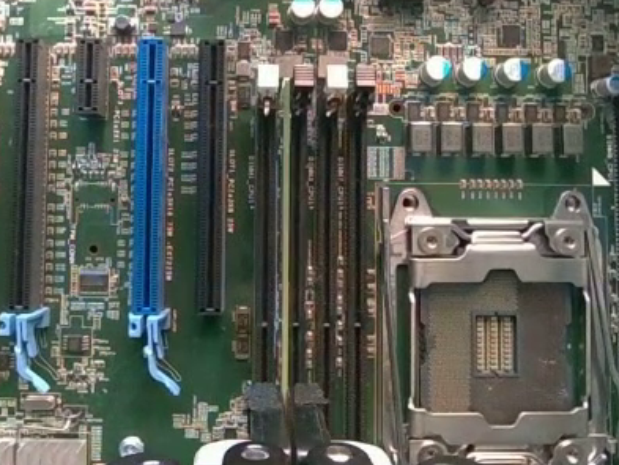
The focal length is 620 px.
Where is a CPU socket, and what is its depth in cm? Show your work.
Position in the image: (493, 331)
Edges: (400, 345), (606, 341)
Apparent size = sqrt((606 - 400)^2 + (345 - 341)^2) = 206 px
Real size: about 7.1 cm
Distance = focal length * real size / apparent size = 620 * 7.1 / 206 = 21.4 cm
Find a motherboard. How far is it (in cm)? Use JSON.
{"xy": [85, 13], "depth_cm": 21.6}
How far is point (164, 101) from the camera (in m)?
0.209
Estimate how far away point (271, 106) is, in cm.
20.6
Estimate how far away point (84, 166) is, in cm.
21.2
